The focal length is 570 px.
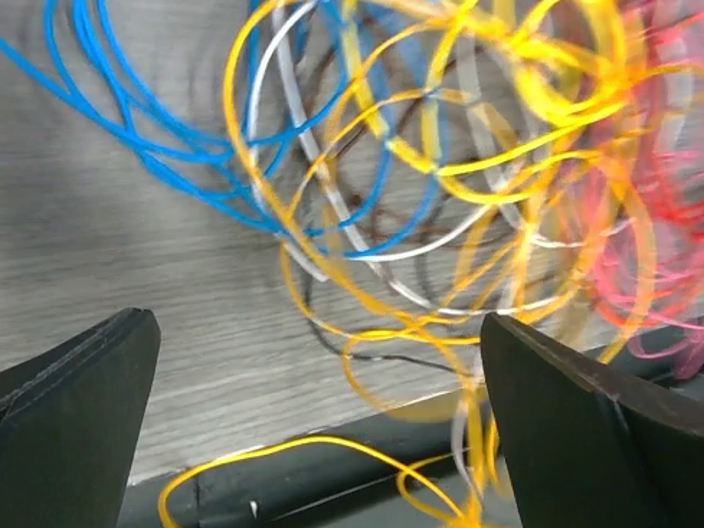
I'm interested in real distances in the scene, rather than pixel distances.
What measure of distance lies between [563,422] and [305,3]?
0.135m

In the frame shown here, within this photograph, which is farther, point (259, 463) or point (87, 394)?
point (259, 463)

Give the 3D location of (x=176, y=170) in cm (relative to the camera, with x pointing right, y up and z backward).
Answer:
(-5.1, 2.7, -16.3)

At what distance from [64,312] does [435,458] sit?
0.174 metres

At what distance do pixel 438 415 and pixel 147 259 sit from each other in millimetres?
147

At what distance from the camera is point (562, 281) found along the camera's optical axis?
26.1 cm

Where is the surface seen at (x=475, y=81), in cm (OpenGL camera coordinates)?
(4.6, 6.8, -21.0)

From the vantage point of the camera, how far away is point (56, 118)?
0.144m

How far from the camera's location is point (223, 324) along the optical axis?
0.182 meters

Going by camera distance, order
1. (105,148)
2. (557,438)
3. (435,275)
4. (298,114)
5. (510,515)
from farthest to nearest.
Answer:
(510,515)
(435,275)
(298,114)
(105,148)
(557,438)

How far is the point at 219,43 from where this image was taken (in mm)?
160

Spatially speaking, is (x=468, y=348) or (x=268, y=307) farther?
(x=468, y=348)

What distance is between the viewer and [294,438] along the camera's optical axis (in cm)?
21.0

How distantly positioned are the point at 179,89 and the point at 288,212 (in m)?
0.050

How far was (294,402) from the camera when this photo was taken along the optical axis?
20.3 centimetres

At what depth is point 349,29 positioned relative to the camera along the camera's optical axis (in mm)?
177

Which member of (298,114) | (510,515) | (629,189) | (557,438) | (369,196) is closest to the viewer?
(557,438)

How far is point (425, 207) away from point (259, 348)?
8.0 centimetres

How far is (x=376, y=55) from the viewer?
18.6 cm

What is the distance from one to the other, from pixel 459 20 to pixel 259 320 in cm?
12.2

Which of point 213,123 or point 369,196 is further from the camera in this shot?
point 369,196

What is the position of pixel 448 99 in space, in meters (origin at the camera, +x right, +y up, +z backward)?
(0.035, 0.060, -0.206)

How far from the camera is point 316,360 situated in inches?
8.01
